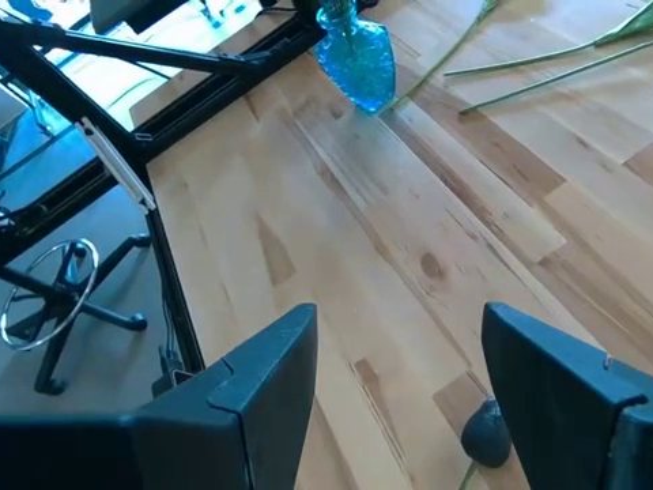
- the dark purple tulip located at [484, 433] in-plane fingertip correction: Right by 0.075 meters, down by 0.182 meters.
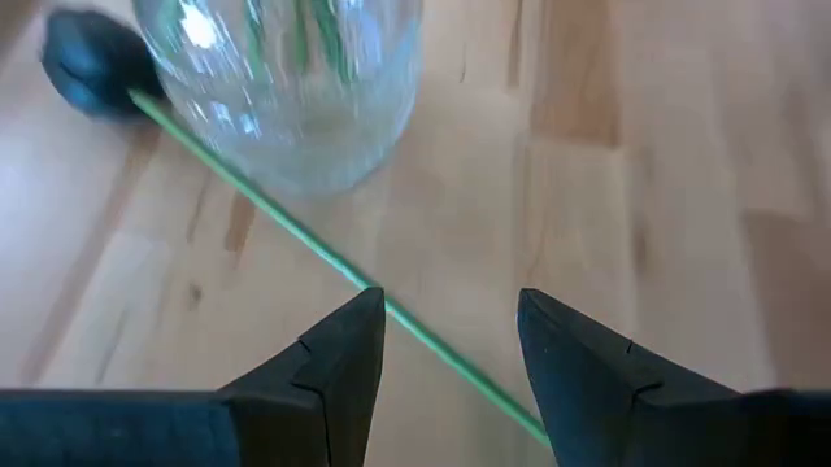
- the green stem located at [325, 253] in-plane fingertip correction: Left by 0.042 meters, up by 0.002 meters.
